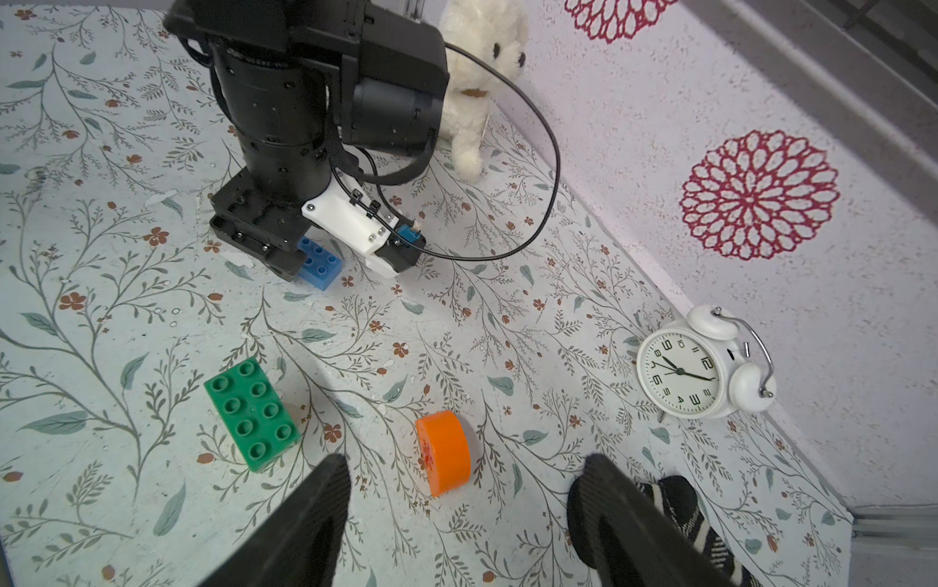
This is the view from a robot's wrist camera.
1. How long is a straight line from the fingertips to the orange half-round brick located at (443, 452)? Reply in plain English.
Estimated at 20.8 cm.
